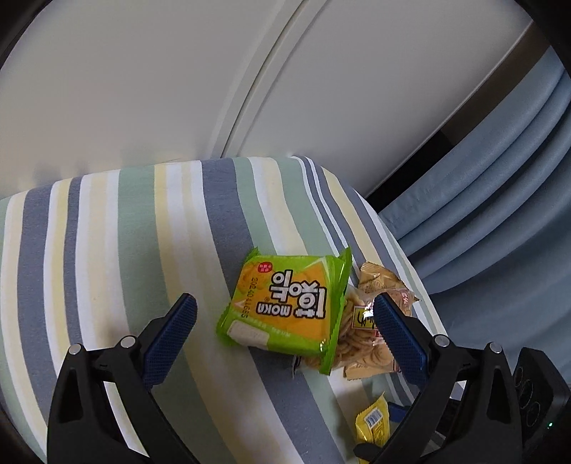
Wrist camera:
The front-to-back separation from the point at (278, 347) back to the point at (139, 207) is 35 millimeters.
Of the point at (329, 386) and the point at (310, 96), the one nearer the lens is the point at (329, 386).
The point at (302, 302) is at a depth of 110 millimeters.
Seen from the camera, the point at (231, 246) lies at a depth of 160 millimeters.
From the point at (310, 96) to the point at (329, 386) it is 254 millimeters.
